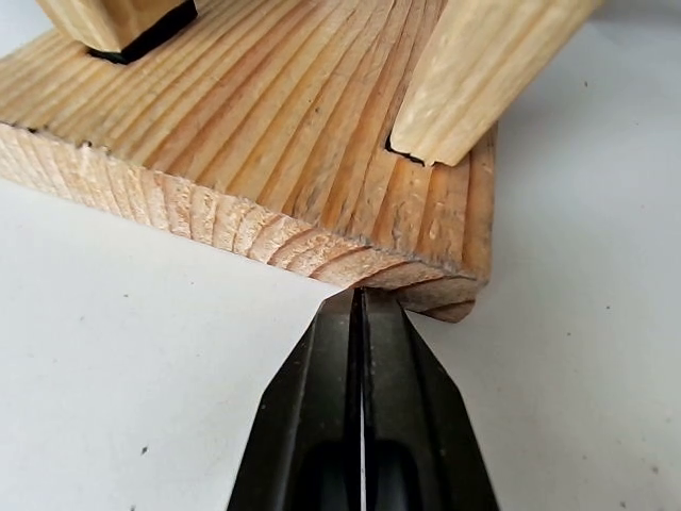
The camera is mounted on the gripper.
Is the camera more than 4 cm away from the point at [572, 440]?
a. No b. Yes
b. Yes
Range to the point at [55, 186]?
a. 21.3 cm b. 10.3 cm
b. 10.3 cm
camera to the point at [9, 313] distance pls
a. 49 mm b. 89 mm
b. 89 mm
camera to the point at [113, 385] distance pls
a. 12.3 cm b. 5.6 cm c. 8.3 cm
c. 8.3 cm
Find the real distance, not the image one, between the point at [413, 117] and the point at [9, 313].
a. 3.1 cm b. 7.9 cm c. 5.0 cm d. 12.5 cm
d. 12.5 cm
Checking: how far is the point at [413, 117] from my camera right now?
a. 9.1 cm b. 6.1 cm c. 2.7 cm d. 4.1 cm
a. 9.1 cm
